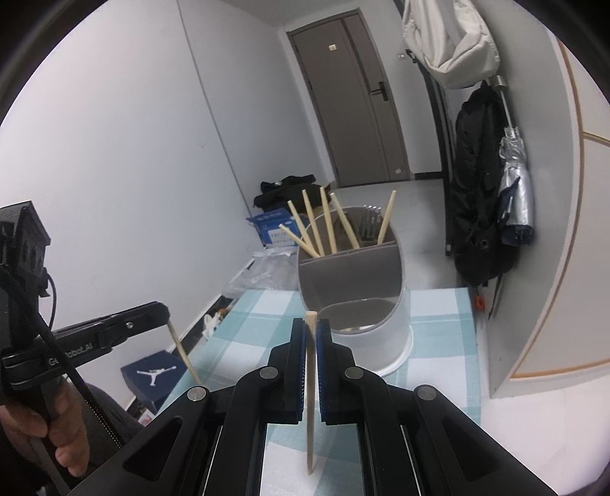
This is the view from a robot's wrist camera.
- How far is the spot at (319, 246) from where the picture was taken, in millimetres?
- 263 mm
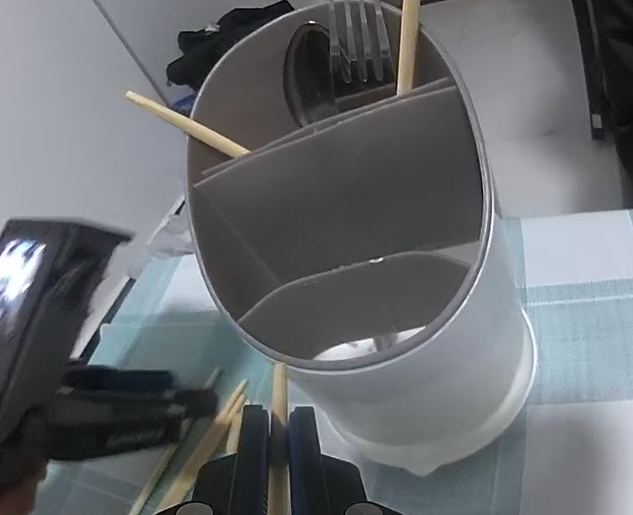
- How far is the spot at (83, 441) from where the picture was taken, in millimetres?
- 169 mm
